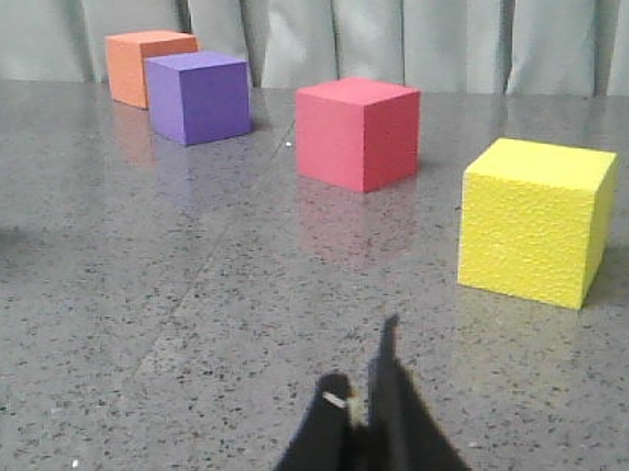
- Tell me the distance from the viewpoint to the yellow cube @ column 538, row 220. (in cm)
= 33.3
- Tell me the distance from the viewpoint to the point at column 235, row 453. (in cm)
= 25.7
- Tell me the distance from the viewpoint to the point at column 581, row 90. (in cm)
= 73.3
- Tell me the distance from the viewpoint to the point at column 306, row 170. (in cm)
= 51.5
